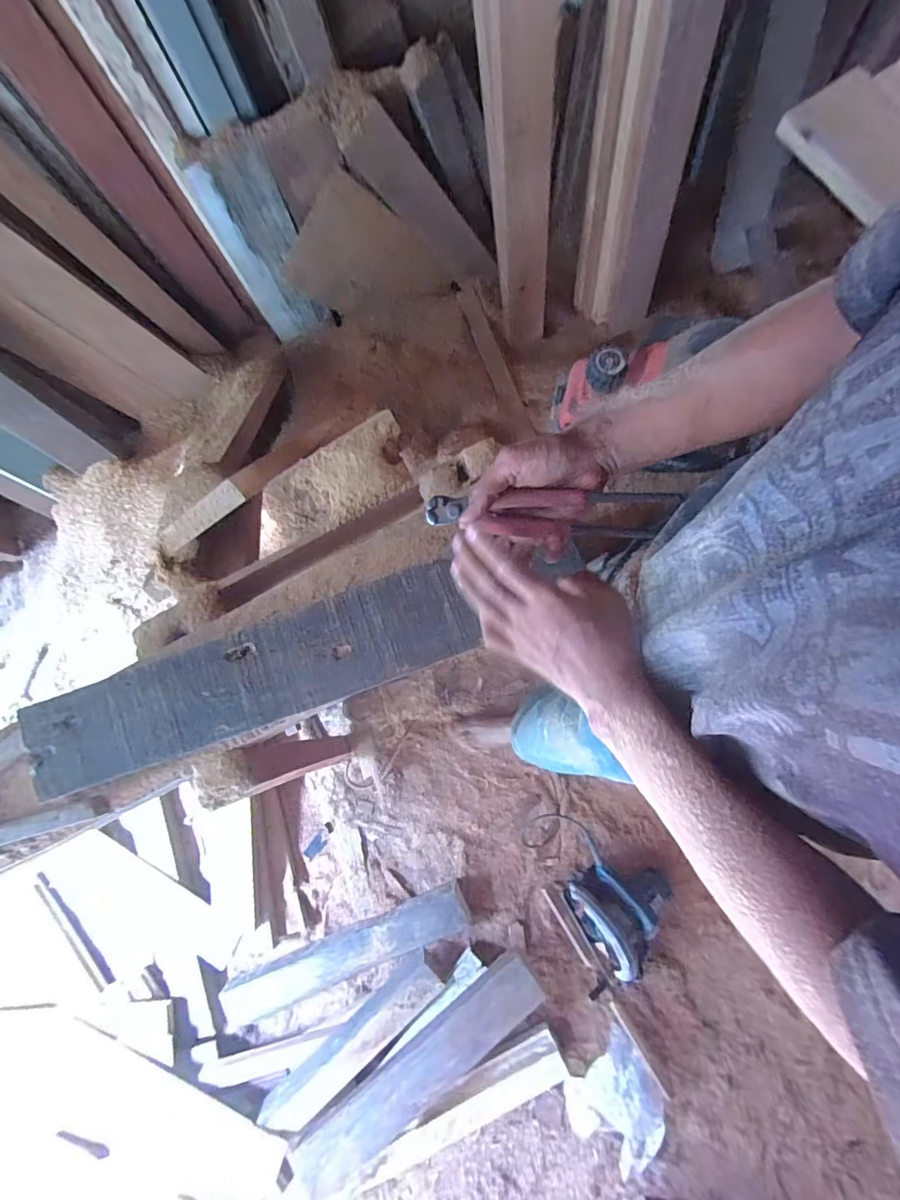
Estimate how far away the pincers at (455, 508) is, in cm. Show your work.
Opposite edges: (424, 505), (681, 505)
Real size ≈ 23.1 cm
Size in the image = 681 - 424 = 257 px
Focal length ≈ 460 px
Depth = focal length · real size / size in the image = 460 · 23.1 / 257 = 41.3 cm
